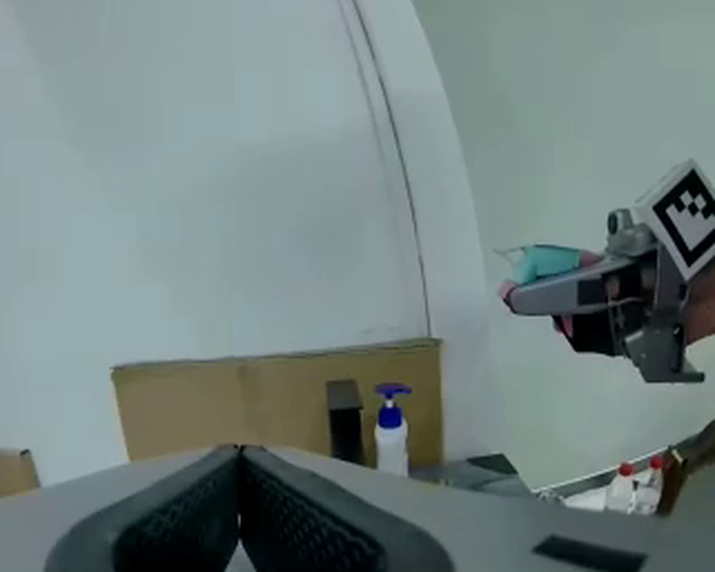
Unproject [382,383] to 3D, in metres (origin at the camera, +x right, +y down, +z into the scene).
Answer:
(0.044, 0.158, 0.558)

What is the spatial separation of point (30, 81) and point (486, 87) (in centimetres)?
111.0

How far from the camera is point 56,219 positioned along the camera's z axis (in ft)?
1.71

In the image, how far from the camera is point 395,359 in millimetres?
559

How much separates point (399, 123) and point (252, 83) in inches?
10.76

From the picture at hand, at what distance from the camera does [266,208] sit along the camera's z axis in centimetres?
55.5

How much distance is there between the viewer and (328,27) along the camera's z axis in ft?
1.80

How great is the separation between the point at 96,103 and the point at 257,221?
463mm

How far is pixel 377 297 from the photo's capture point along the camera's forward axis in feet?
1.87

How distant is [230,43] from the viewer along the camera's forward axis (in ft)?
1.75

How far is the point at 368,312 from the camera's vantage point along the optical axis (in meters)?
0.57

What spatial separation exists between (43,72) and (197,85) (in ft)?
1.51

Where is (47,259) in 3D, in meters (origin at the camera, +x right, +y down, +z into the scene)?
(-0.660, -0.059, 0.524)

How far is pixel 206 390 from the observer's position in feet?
1.80

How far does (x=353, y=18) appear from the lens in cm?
54.9

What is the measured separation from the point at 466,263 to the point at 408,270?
3.60 inches

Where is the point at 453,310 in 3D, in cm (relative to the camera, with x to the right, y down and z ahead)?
(15.3, 3.9, 56.2)

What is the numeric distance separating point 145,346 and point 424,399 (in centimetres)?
51.3
